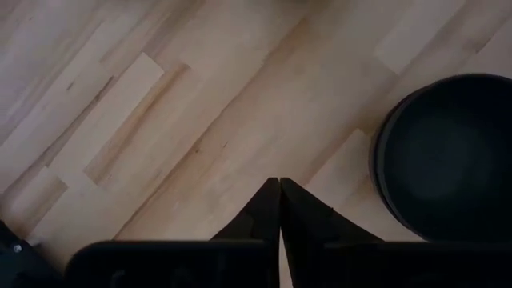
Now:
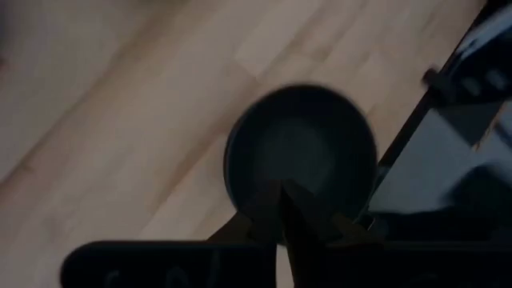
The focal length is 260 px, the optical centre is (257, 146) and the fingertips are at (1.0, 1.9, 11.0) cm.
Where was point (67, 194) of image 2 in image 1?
[225, 172]
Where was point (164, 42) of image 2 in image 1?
[307, 45]
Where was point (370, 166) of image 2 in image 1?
out of view
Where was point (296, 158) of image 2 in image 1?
[443, 157]
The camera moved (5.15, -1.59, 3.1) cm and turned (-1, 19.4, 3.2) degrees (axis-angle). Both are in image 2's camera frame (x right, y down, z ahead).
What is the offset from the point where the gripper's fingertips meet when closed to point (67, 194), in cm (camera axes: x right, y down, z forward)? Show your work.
Match in image 1: (225, 172)
Lens distortion: small
With the camera's turn undone = (225, 172) rotated by (1, -19.4, -3.2) degrees = (130, 174)
Shift in x = 130 - 67 = 63 px
Pixels from centre = 130 - 257 = -127 px
Depth = (focal length * move right - pixels from centre * move ahead) / shift = (260 * 5.15 - (-127) * 3.1) / 63 = (1339 - (-393.7)) / 63 = 1732.7 / 63 = 27.5 cm
Right of the camera ~ -20.4 cm
Down from the camera ~ 5.1 cm
Offset = (right, down, depth) - fingertips = (-20.4, 5.1, 27.5) - (1.0, 1.9, 11.0) = (-21.4, 3.2, 16.5) cm
Between the fingers? no
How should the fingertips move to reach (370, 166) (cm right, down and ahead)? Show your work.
Match in image 1: out of view, so can't triangulate
Depth by eye ~ 26.6 cm
Right of the camera = (x - centre x) * depth / focal length = (370 - 257) * 26.6 / 260 = 11.6 cm
Down from the camera = (y - centre y) * depth / focal length = (166 - 146) * 26.6 / 260 = 2.0 cm
Offset = (right, down, depth) - fingertips = (11.6, 2.0, 26.6) - (1.0, 1.9, 11.0) = (10.6, 0.1, 15.6) cm
Between the fingers? no
